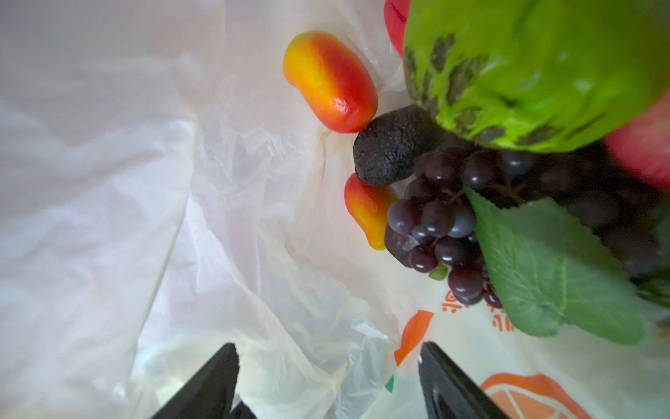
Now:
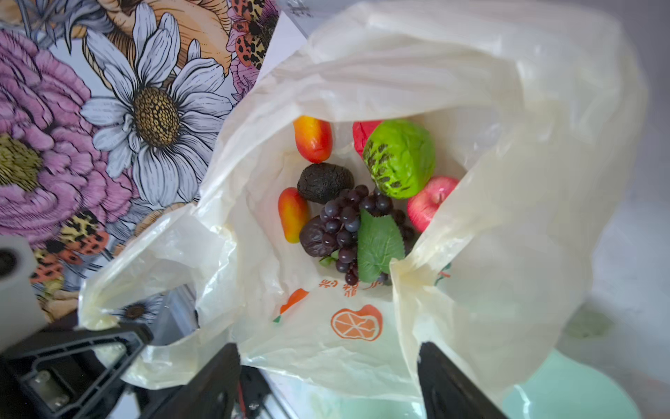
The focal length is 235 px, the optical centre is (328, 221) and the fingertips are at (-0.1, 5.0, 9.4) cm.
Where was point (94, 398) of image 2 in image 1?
out of view
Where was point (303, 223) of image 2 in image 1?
[387, 220]
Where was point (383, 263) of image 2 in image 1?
[565, 309]
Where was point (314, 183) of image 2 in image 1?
[371, 164]
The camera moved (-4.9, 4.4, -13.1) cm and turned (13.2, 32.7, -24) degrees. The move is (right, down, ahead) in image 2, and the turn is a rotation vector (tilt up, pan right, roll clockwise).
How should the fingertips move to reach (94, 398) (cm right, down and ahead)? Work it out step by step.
Same point in image 1: out of view, so can't triangulate
Depth ≈ 17.5 cm
Right of the camera ≈ -17.6 cm
Down from the camera ≈ 12.4 cm
From the fingertips = (right, down, depth) - fingertips = (-17.6, 12.4, 17.5) - (-0.1, 5.0, 9.4) = (-17.5, 7.4, 8.1) cm
If I closed now, would that point be between the fingertips? no
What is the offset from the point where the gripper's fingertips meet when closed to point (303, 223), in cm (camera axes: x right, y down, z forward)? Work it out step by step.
Same point in image 1: (387, 220)
Lens distortion: small
With the camera's turn undone = (387, 220) rotated by (-13.2, -32.7, 24) degrees = (235, 272)
Parallax in x = 235 - 303 = -68 px
Pixels from centre = 235 - 328 = -93 px
Depth = (focal length × move right - pixels from centre × move ahead) / parallax = (235 × (-4.9) - (-93) × (-13.1)) / (-68) = (-1151.5 - 1218.3) / (-68) = -2369.8 / (-68) = 34.9 cm
Right of the camera = (x - centre x) × depth / focal length = (303 - 328) × 34.9 / 235 = -3.7 cm
Down from the camera = (y - centre y) × depth / focal length = (223 - 221) × 34.9 / 235 = 0.3 cm
From the fingertips = (right, down, depth) - fingertips = (-3.7, 0.3, 34.9) - (-0.1, 5.0, 9.4) = (-3.6, -4.7, 25.5) cm
If I closed now, would that point be between the fingertips? no
